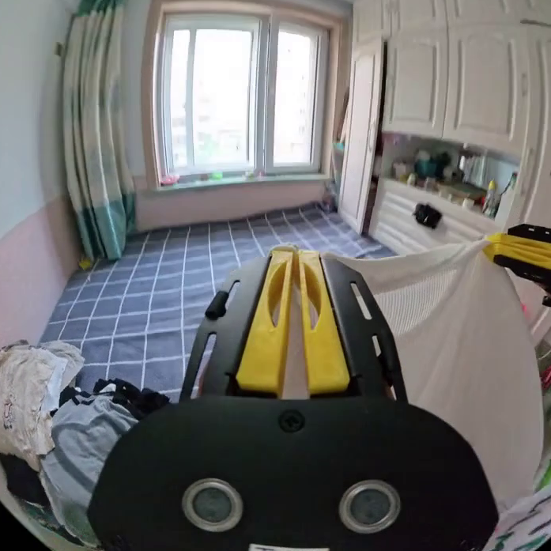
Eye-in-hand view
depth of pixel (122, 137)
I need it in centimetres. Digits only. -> 129
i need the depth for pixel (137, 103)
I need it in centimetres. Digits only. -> 119
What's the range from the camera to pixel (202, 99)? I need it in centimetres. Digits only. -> 156
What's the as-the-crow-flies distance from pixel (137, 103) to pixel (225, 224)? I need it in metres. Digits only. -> 1.30
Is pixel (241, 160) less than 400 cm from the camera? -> yes
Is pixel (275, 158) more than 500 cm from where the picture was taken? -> no
